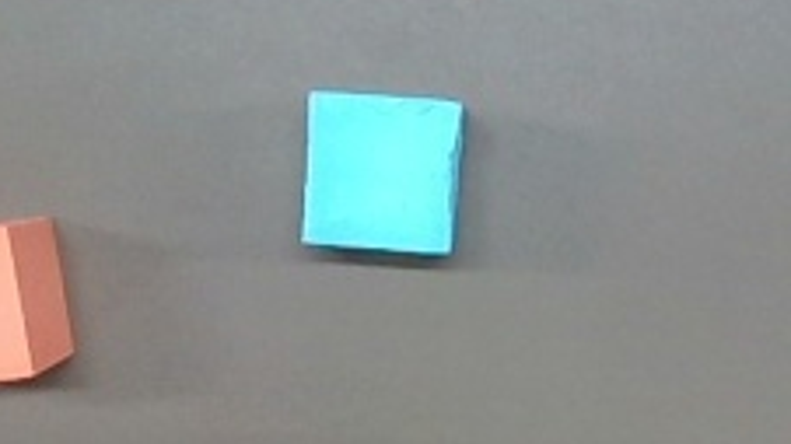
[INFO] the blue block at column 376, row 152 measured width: 2.3 inches.
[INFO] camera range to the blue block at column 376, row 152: 20.8 inches.
